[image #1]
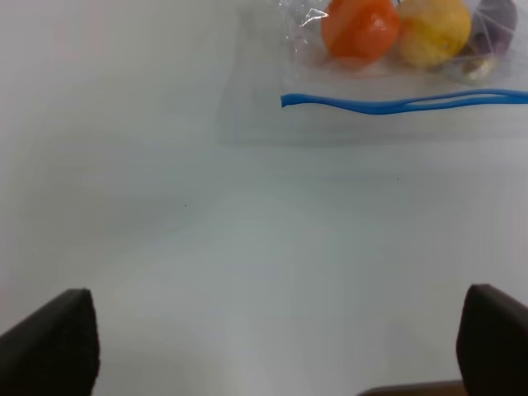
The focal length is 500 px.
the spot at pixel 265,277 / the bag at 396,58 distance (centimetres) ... 23.5
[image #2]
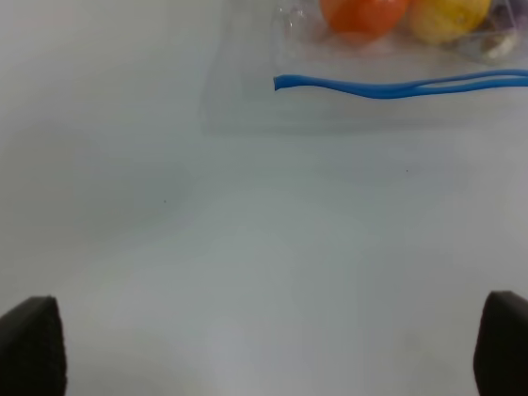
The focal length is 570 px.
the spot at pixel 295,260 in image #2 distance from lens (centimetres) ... 39.6
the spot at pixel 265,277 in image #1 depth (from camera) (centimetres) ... 38.7
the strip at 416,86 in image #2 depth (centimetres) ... 45.2
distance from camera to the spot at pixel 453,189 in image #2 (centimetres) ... 42.5
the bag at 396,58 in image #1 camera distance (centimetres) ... 46.0
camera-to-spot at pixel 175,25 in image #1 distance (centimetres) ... 45.8
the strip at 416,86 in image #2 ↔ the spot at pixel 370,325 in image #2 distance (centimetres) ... 19.2
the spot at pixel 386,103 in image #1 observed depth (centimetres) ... 44.9
